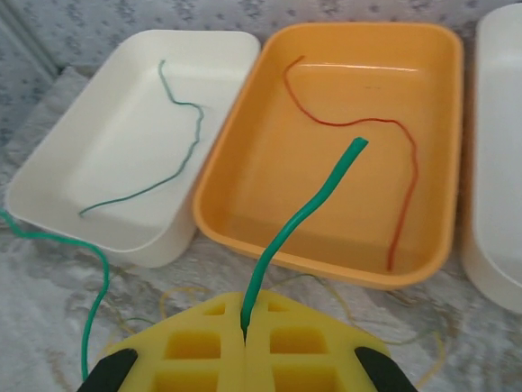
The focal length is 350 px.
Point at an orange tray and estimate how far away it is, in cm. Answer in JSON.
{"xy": [398, 71], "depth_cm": 49.3}
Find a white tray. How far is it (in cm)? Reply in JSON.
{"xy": [122, 137], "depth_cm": 56.8}
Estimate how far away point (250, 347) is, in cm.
6.4
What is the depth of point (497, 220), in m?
0.358
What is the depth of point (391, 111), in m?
0.464
